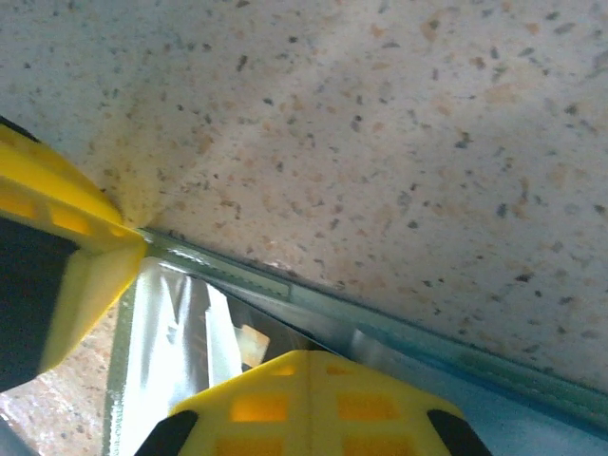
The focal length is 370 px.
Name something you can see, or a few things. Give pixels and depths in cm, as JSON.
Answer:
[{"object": "card holder", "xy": [399, 328], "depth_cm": 9.2}]

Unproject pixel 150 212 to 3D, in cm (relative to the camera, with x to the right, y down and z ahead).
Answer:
(-4.9, -0.6, 11.7)

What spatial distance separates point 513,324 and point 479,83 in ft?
0.175

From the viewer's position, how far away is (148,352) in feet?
0.419

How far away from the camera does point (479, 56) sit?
0.253 feet

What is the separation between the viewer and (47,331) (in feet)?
0.273

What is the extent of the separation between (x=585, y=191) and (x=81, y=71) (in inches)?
5.64

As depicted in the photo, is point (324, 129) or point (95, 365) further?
point (95, 365)

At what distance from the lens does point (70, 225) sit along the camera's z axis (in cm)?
8.9

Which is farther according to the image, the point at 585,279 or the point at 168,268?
the point at 168,268

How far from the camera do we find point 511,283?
0.082 meters

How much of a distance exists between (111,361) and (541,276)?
14.0 centimetres

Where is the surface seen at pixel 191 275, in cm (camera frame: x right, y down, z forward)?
(-3.5, 1.3, 11.4)

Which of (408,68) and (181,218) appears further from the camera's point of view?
(181,218)

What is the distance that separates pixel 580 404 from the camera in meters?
0.079

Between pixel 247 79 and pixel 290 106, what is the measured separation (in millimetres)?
15

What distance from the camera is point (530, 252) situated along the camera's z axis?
0.260 ft

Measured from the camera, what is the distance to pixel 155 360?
127mm
